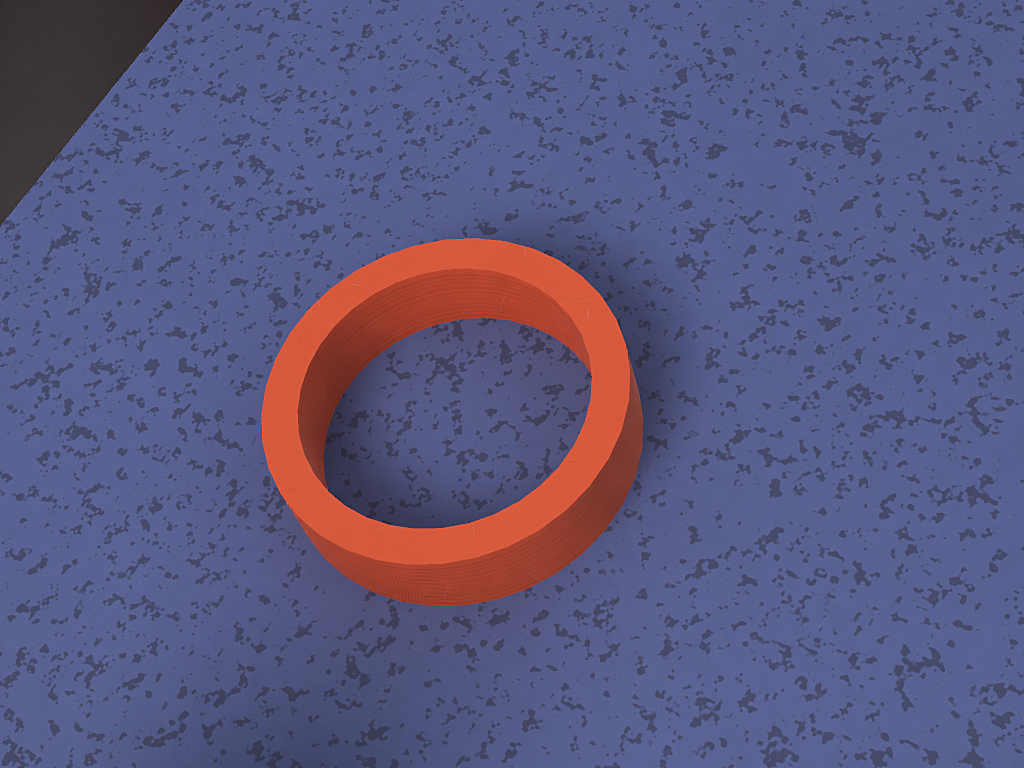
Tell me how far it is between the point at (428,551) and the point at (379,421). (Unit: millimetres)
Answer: 61
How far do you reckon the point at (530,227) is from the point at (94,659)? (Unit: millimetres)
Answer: 166
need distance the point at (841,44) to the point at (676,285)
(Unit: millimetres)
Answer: 91
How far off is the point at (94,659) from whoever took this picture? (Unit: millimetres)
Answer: 495
